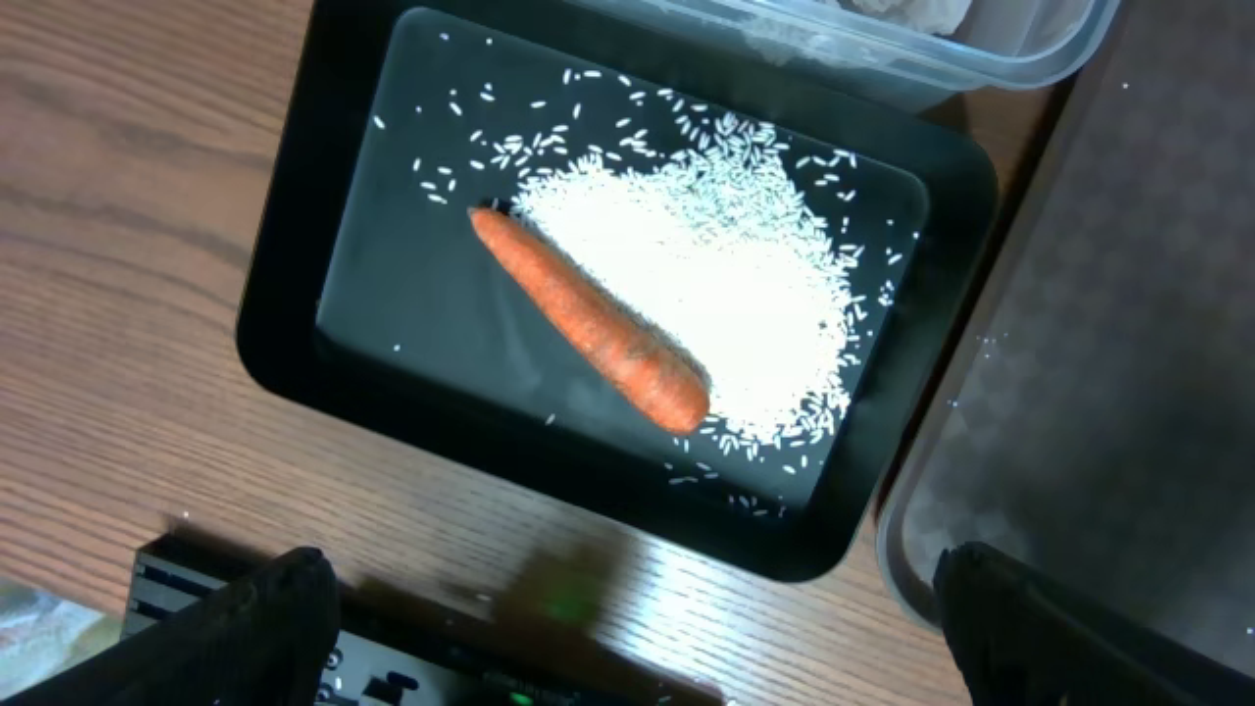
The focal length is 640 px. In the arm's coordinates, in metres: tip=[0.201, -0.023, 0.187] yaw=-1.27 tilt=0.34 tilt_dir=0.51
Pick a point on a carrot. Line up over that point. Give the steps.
Carrot: at (652, 375)
Spot straight below the gripper: (660, 384)
Error right in the picture ≈ -0.003 m
Error up in the picture ≈ 0.003 m
Picture right, in the arm's axes = (cos(yaw), sin(yaw)) = (cos(-1.27), sin(-1.27)) = (0.296, -0.955)
Picture up, in the arm's axes = (-sin(yaw), cos(yaw)) = (0.955, 0.296)
Move = error right × picture right + error up × picture up = -0.003 × (0.296, -0.955) + 0.003 × (0.955, 0.296) = (0.002, 0.004) m
Goal = tip + move = (0.201, -0.023) + (0.002, 0.004) = (0.203, -0.019) m
Length of the move = √(0.002² + 0.004²) = 0.004 m
Already lined up (within 0.02 m)? 0.004 < 0.02, so yes
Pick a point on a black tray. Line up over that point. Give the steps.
Black tray: at (320, 352)
Spot straight below the gripper: (660, 384)
Error right in the picture ≈ -0.164 m
Error up in the picture ≈ 0.007 m
Picture right, in the arm's axes = (cos(yaw), sin(yaw)) = (cos(-1.27), sin(-1.27)) = (0.296, -0.955)
Picture up, in the arm's axes = (-sin(yaw), cos(yaw)) = (0.955, 0.296)
Move = error right × picture right + error up × picture up = -0.164 × (0.296, -0.955) + 0.007 × (0.955, 0.296) = (-0.042, 0.159) m
Goal = tip + move = (0.201, -0.023) + (-0.042, 0.159) = (0.159, 0.136) m
Length of the move = √((-0.042)² + 0.159²) = 0.164 m
Already lined up (within 0.02 m)? 0.164 ≥ 0.02, so no
